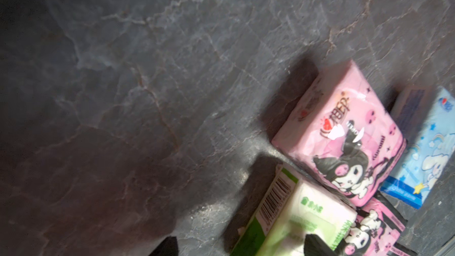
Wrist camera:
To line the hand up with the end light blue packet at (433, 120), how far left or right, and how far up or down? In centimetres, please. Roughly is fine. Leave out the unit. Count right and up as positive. [12, 5]
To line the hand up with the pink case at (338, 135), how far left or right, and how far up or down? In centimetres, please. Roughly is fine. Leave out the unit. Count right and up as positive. [5, 5]
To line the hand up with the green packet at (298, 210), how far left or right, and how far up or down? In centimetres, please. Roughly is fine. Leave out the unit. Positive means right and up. [3, 2]
